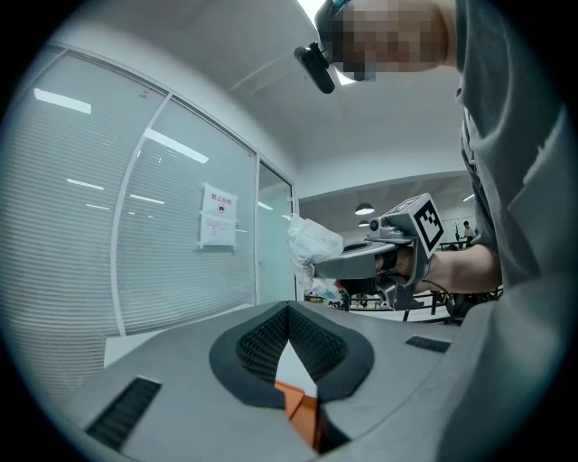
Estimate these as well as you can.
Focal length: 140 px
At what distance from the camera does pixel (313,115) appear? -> Approximately 202.4 centimetres
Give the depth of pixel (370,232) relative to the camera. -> Approximately 20.3 centimetres
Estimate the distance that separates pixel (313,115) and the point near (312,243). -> Approximately 286.0 centimetres
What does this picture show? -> It shows a wide-angle view from a gripper in an indoor room, with a person beside it holding another gripper device near some glass partitions.
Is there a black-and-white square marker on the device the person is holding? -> Yes, there is a black-and-white marker on it.
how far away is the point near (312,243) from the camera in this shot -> Approximately 15.5 centimetres
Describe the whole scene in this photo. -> A fisheye view looks out over a gripper with dark ribbed fingers, with something orange between or just below them. On the right, a person in grey wearing a device on their head holds another gripper device with a black-and-white marker on it, and there is something white and crumpled at its tip. On the left are glass partitions with blinds and some paper notices, and more of the room can be seen in the background.
